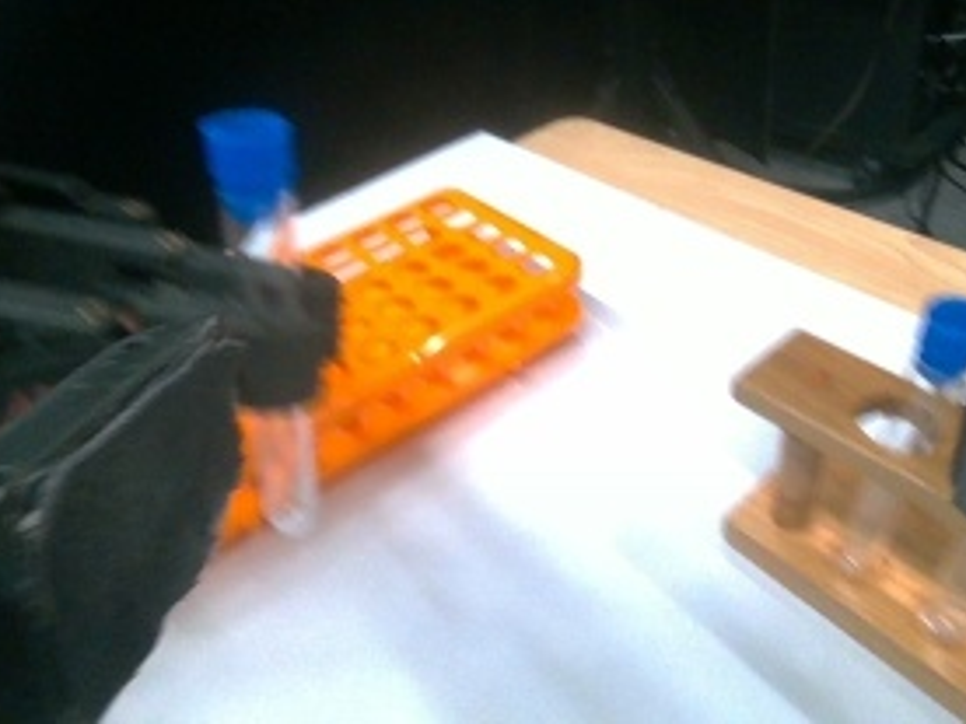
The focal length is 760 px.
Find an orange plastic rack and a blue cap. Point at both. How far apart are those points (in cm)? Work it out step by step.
Orange plastic rack: pixel (460, 281), depth: about 37.3 cm
Blue cap: pixel (246, 138), depth: about 15.2 cm
Gap across the image: about 3.5 cm
Depth gap = 37.3 - 15.2 = 22.1 cm
Distance = sqrt(gap across the image^2 + depth gap^2) = sqrt(3.5^2 + 22.1^2) = 22.4 cm
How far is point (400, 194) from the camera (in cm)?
55.9
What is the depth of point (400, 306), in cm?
36.8
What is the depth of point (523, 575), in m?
0.291
